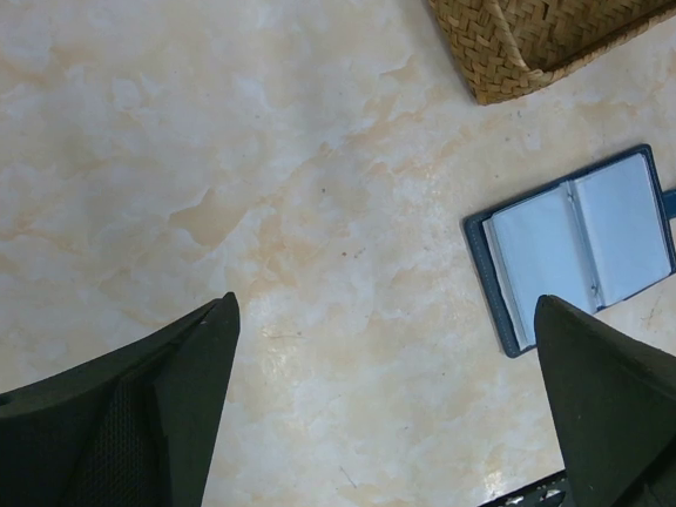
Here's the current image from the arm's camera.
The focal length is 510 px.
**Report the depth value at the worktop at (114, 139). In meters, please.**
0.285

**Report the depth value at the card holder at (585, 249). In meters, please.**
0.342

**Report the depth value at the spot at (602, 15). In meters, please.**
0.334

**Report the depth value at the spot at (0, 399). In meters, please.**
0.085

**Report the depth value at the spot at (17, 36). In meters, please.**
0.271

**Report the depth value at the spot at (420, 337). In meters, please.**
0.334

